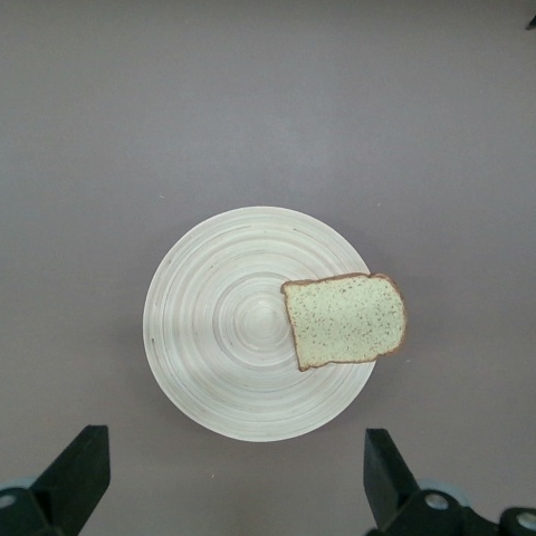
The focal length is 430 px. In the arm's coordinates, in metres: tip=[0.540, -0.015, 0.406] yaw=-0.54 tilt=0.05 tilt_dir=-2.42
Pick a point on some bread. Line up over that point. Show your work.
Bread: at (347, 318)
Spot straight below the gripper: (262, 280)
Error right in the picture ≈ 0.105 m
Error up in the picture ≈ -0.042 m
Picture right, in the arm's axes = (cos(yaw), sin(yaw)) = (cos(-0.54), sin(-0.54)) = (0.858, -0.514)
Picture up, in the arm's axes = (-sin(yaw), cos(yaw)) = (0.514, 0.858)
Move = error right × picture right + error up × picture up = 0.105 × (0.858, -0.514) + (-0.042) × (0.514, 0.858) = (0.069, -0.090) m
Target = tip + move = (0.540, -0.015) + (0.069, -0.090) = (0.609, -0.105) m
Distance to move = √(0.069² + (-0.090)²) = 0.113 m
Lined up before the move (within 0.02 m)? 0.113 ≥ 0.02, so no
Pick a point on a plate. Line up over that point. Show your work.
Plate: at (219, 345)
Spot straight below the gripper: (262, 280)
Error right in the picture ≈ -0.057 m
Error up in the picture ≈ -0.086 m
Picture right, in the arm's axes = (cos(yaw), sin(yaw)) = (cos(-0.54), sin(-0.54)) = (0.858, -0.514)
Picture up, in the arm's axes = (-sin(yaw), cos(yaw)) = (0.514, 0.858)
Move = error right × picture right + error up × picture up = -0.057 × (0.858, -0.514) + (-0.086) × (0.514, 0.858) = (-0.093, -0.044) m
Target = tip + move = (0.540, -0.015) + (-0.093, -0.044) = (0.447, -0.059) m
Distance to move = √((-0.093)² + (-0.044)²) = 0.103 m
Lined up before the move (within 0.02 m)? 0.103 ≥ 0.02, so no
